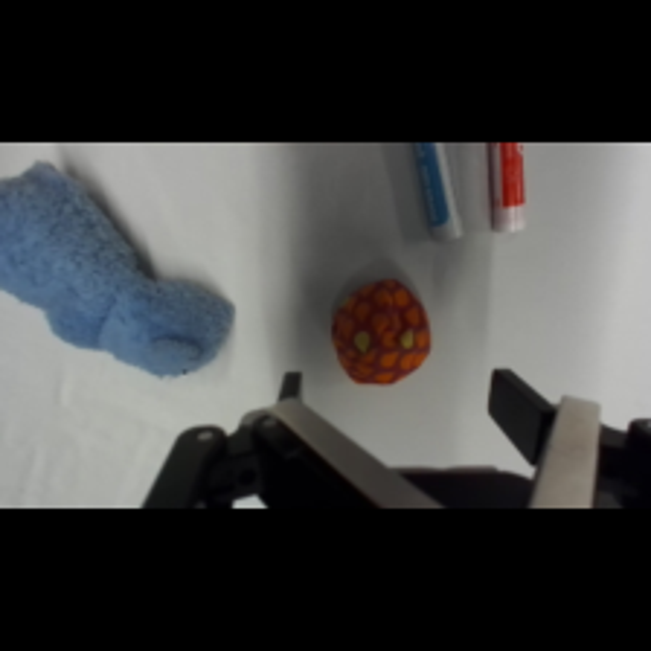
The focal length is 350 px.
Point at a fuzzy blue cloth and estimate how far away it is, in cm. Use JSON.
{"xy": [59, 254], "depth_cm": 18.7}
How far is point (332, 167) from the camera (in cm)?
22.8
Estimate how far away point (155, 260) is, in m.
0.24
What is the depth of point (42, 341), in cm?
26.4
